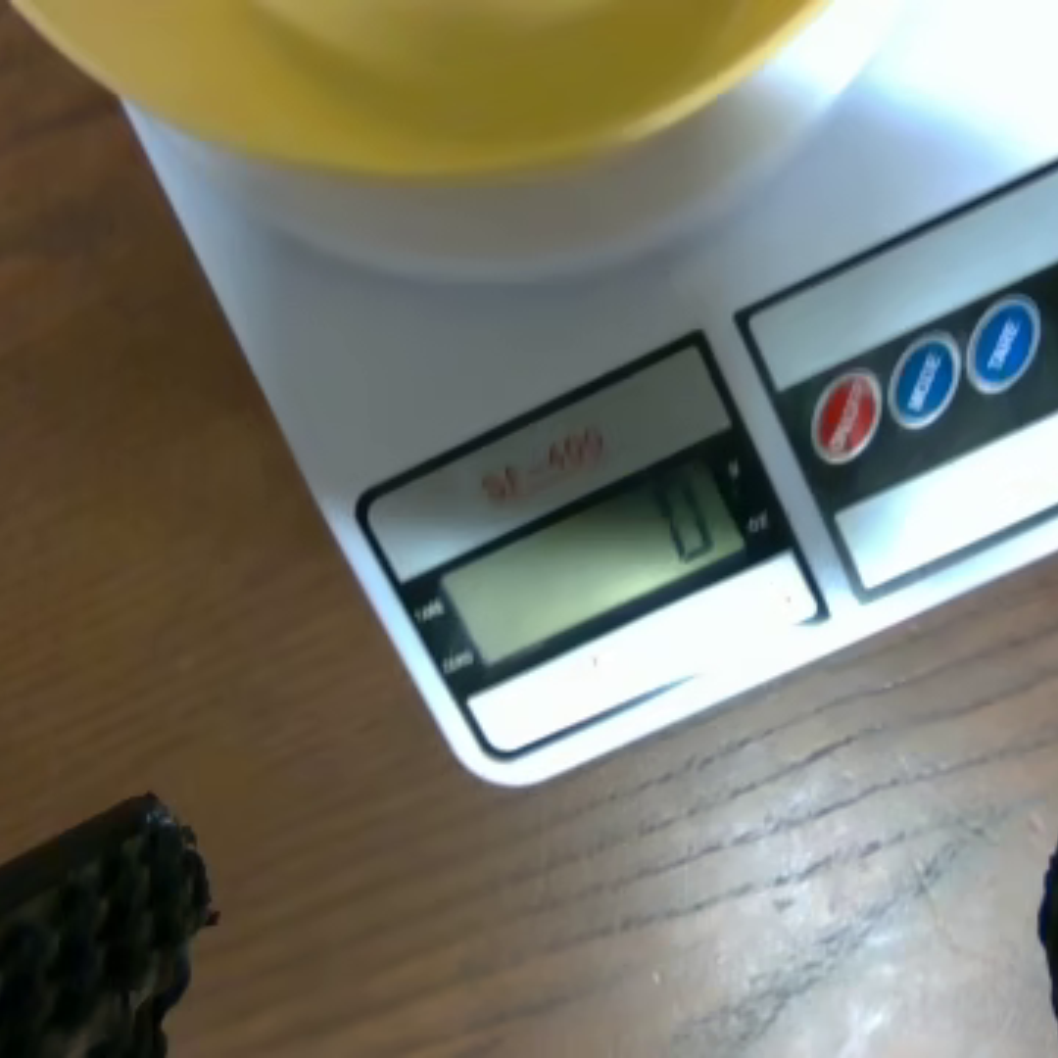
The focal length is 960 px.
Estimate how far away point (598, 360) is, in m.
0.161
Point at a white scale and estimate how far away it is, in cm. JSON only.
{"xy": [671, 459], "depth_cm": 16.5}
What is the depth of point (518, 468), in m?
0.165
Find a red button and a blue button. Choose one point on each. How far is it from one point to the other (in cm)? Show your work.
Red button: pixel (847, 401), depth ≈ 16.3 cm
Blue button: pixel (1006, 342), depth ≈ 16.1 cm
Offset across the image ≈ 2.8 cm
Depth offset = 16.3 − 16.1 = 0.2 cm
Straight-line distance = √(offset across the image² + depth offset²) = √(2.8² + 0.2²) = 2.8 cm
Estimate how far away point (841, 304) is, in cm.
16.0
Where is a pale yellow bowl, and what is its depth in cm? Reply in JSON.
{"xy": [430, 89], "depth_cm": 13.9}
